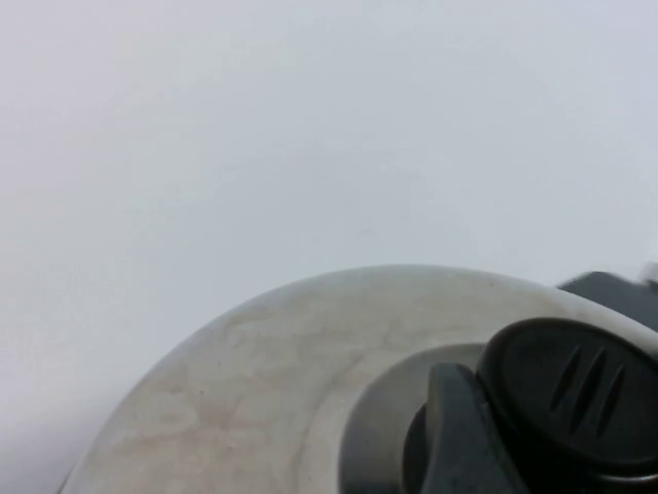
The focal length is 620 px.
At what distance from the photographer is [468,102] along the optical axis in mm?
586

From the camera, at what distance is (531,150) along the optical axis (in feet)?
2.208

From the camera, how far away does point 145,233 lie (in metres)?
0.431

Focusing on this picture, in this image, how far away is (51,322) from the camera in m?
0.413

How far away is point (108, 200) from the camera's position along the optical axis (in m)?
0.403

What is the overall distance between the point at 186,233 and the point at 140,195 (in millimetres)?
49

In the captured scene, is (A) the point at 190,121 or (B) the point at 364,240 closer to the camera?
(A) the point at 190,121

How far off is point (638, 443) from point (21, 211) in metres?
0.361

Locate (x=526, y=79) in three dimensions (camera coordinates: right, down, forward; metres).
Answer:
(0.199, -0.173, 0.616)

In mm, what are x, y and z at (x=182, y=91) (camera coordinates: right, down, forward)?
(-92, -107, 404)

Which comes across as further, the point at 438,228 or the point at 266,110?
the point at 438,228

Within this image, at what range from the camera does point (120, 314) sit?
0.445 meters

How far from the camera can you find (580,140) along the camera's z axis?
2.366 ft

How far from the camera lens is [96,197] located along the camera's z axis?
397mm

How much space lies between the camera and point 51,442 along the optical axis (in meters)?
0.452

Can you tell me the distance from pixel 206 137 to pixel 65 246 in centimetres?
11.7

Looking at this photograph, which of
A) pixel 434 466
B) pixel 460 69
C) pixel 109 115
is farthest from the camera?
pixel 460 69

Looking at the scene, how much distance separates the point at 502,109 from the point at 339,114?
7.99 inches

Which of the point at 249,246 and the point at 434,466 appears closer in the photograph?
the point at 434,466

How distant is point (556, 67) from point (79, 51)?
47.2 cm

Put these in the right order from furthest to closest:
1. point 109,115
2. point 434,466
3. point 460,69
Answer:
1. point 460,69
2. point 109,115
3. point 434,466

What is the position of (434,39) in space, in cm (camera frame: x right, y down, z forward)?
(9.2, -18.3, 52.8)

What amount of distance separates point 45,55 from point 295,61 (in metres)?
0.172
